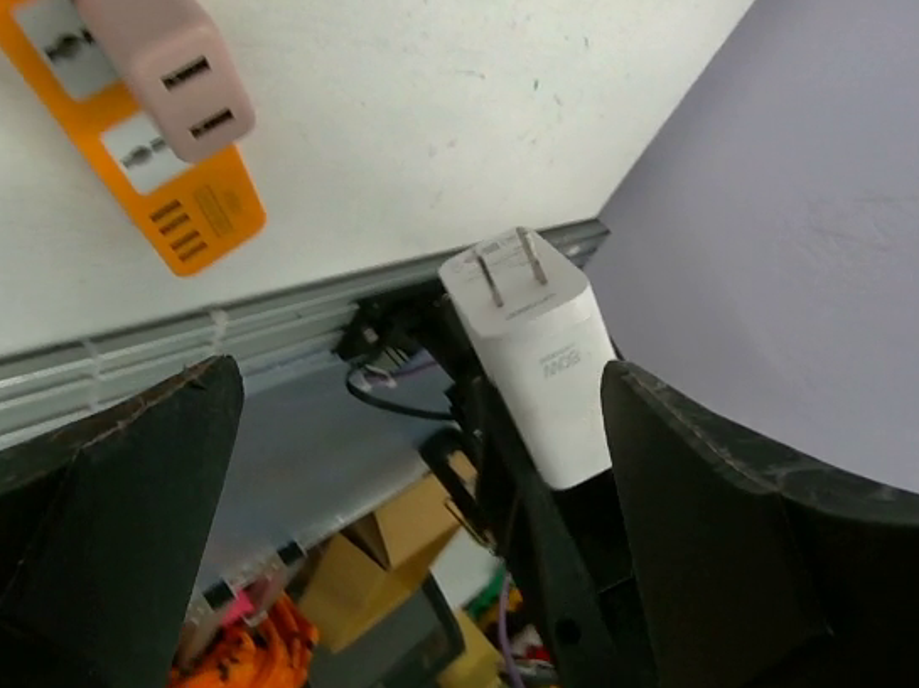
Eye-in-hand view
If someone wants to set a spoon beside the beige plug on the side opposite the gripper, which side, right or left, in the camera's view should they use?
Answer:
left
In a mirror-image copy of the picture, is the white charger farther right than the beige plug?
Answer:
no
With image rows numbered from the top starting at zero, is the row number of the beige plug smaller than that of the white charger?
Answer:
yes
